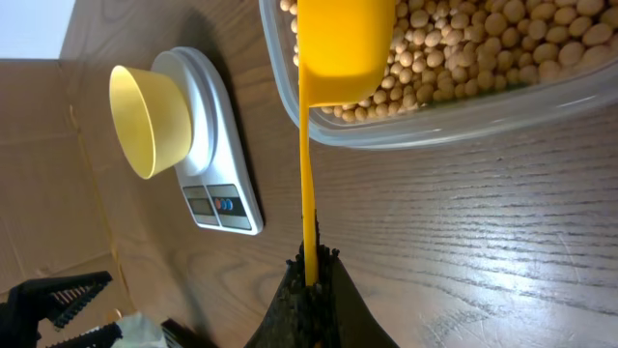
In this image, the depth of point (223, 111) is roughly 32 cm.
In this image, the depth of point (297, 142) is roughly 28 cm.
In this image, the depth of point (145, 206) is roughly 65 cm.
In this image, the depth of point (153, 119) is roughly 29 cm.
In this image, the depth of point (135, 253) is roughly 81 cm.
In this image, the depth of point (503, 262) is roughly 18 cm.
